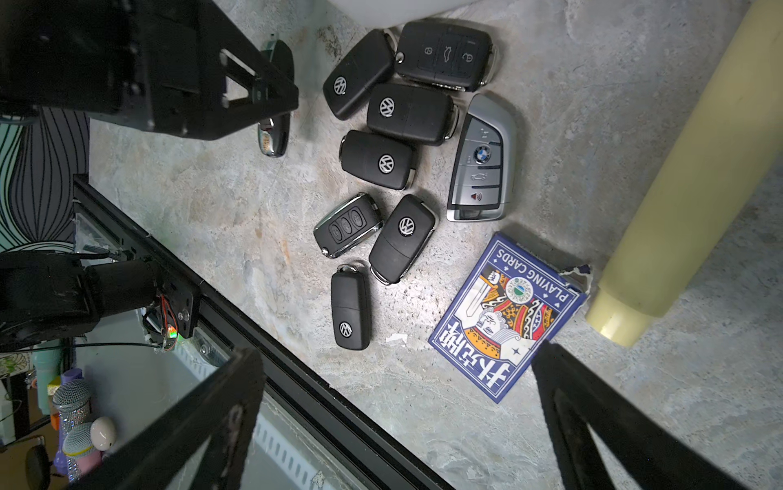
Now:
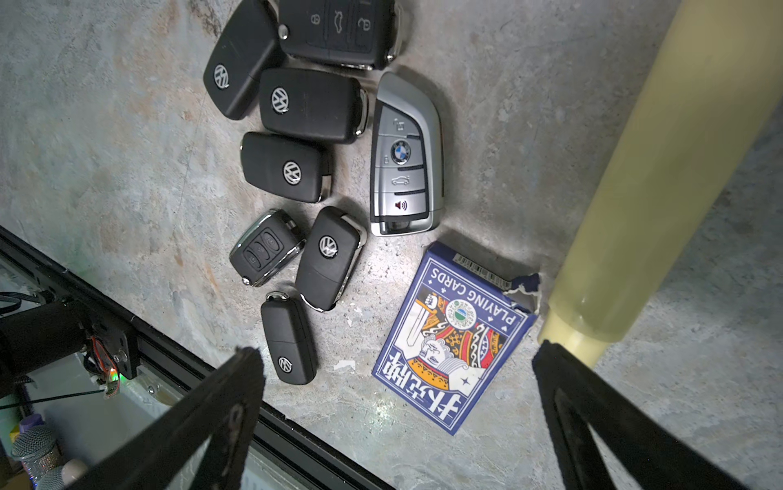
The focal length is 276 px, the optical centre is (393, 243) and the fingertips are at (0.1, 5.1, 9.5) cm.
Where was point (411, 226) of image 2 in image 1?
[482, 214]
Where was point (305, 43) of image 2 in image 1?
[416, 67]
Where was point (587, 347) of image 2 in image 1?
[629, 325]
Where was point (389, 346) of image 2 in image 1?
[448, 316]
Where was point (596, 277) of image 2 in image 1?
[641, 264]
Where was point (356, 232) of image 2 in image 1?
[432, 216]
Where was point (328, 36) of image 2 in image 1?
[437, 63]
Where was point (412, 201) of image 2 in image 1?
[486, 194]
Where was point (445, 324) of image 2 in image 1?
[504, 298]
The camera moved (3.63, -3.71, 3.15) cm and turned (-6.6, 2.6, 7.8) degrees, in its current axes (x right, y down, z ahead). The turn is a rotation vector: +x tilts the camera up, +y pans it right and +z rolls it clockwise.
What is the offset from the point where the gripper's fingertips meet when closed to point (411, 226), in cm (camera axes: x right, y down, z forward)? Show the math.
Match in image 1: (482, 214)
Lens distortion: small
With the camera's turn undone = (482, 214) rotated by (6.6, -2.6, -7.8) degrees = (463, 171)
Disparity in y = 171 - 226 = -55 px
Pixels from centre = 171 - 243 = -72 px
Depth = (focal length * move down - pixels from centre * move ahead) / disparity = (276 * (-3.71) - (-72) * 3.15) / (-55) = (-1023.96 - (-226.8)) / (-55) = -797.16 / (-55) = 14.5 cm
Right of the camera = (x - centre x) * depth / focal length = (411 - 393) * 14.5 / 276 = 0.9 cm
Down from the camera = (y - centre y) * depth / focal length = (226 - 243) * 14.5 / 276 = -0.9 cm
Offset = (right, down, depth) - fingertips = (0.9, -0.9, 14.5) - (0.1, 5.1, 9.5) = (0.8, -6.0, 5.0) cm
Would closing now pinch that exact spot? no
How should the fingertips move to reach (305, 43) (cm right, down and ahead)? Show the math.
Match in image 1: (416, 67)
Lens distortion: small
With the camera's turn undone = (416, 67) rotated by (6.6, -2.6, -7.8) degrees = (376, 18)
Disparity in x = 376 - 305 = 71 px
Pixels from centre = 376 - 393 = -17 px
Depth = (focal length * move right - pixels from centre * move ahead) / disparity = (276 * 3.63 - (-17) * 3.15) / 71 = (1001.88 - (-53.55)) / 71 = 1055.43 / 71 = 14.9 cm
Right of the camera ~ -4.8 cm
Down from the camera ~ -10.1 cm
Offset = (right, down, depth) - fingertips = (-4.8, -10.1, 14.9) - (0.1, 5.1, 9.5) = (-4.9, -15.2, 5.4) cm
Would closing now pinch that exact spot? no
